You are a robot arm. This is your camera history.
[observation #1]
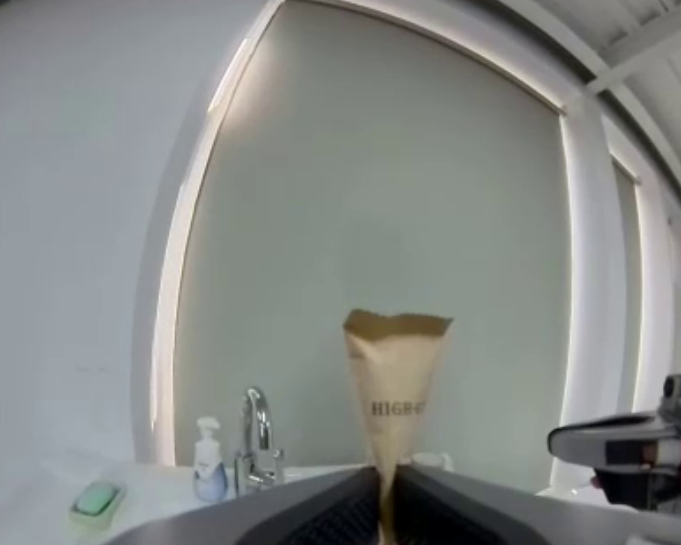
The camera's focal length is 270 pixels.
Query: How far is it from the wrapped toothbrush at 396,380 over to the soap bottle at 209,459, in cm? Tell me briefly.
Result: Roughly 47.1 cm in a straight line.
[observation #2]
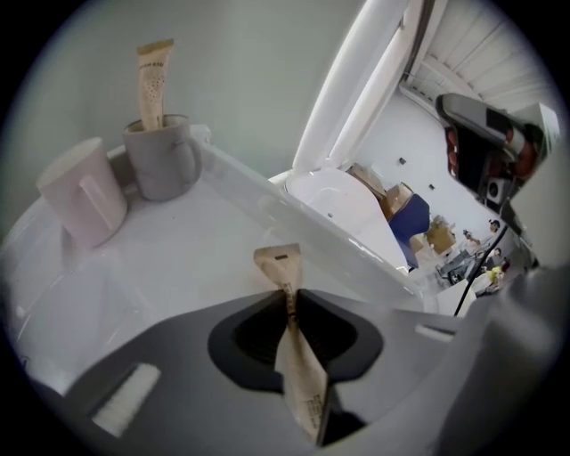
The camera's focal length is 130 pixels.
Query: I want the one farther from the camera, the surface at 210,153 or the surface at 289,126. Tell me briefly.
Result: Farther: the surface at 289,126
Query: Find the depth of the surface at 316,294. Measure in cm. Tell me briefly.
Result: Estimated at 9.1 cm.
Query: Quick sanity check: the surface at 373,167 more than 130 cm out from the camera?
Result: yes
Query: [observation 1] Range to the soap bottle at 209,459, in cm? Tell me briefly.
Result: Estimated at 37.1 cm.
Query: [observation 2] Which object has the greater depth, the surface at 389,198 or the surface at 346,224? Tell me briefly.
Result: The surface at 389,198.
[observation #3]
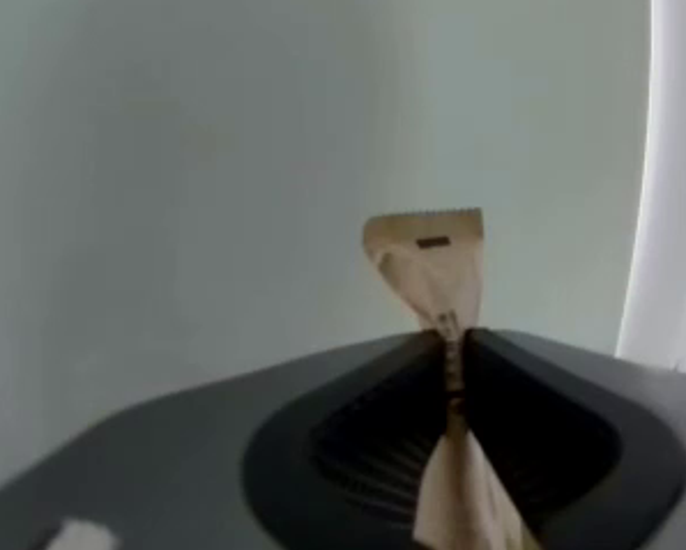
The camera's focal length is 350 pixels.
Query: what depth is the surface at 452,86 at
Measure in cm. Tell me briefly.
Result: It's 30.9 cm away.
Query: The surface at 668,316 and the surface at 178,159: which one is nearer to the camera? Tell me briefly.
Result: Looks like the surface at 178,159.
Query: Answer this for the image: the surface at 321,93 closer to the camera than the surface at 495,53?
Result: yes
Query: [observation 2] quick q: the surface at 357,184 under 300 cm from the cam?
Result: yes
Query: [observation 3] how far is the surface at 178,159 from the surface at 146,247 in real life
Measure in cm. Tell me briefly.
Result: It comes to 6.3 cm.
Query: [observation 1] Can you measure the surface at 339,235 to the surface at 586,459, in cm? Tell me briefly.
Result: It comes to 70.6 cm.
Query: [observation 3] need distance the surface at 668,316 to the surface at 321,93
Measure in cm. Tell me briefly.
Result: Straight line: 105.4 cm.
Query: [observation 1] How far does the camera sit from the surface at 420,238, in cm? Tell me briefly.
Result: Roughly 81.1 cm.
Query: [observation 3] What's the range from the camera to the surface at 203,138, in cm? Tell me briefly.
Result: Maybe 23.3 cm.
